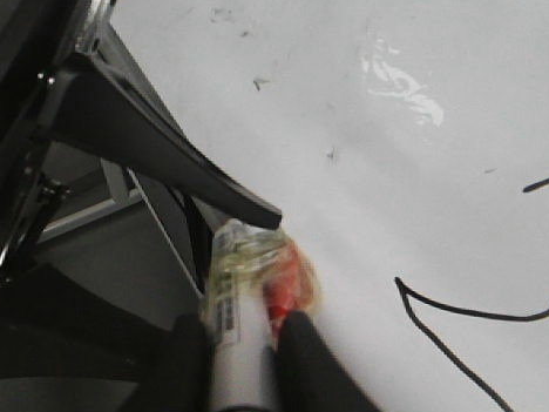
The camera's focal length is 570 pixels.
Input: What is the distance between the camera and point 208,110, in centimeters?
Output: That's 36.4 centimeters.
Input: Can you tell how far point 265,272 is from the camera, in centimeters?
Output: It's roughly 14.9 centimeters from the lens.
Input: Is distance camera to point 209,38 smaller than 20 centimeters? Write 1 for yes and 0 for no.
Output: 0
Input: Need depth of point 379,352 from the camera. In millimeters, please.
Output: It's 277 millimeters away.
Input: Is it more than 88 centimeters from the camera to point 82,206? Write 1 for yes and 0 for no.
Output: 1
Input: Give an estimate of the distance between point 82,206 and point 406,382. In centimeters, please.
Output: Roughly 117.7 centimeters.
